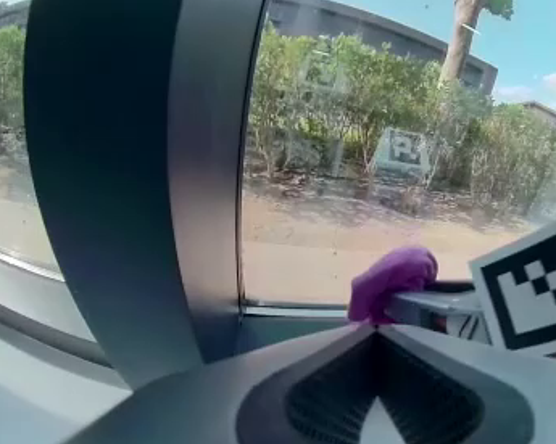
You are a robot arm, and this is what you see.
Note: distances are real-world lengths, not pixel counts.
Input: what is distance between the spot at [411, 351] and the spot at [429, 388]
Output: 0.015 metres
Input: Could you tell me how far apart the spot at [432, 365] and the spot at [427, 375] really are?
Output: 0.006 metres
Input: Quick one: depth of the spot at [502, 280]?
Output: 0.090 metres
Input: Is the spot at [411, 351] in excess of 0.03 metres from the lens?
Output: Yes
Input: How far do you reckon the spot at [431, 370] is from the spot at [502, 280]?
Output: 0.076 metres
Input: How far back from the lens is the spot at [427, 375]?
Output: 0.063 metres
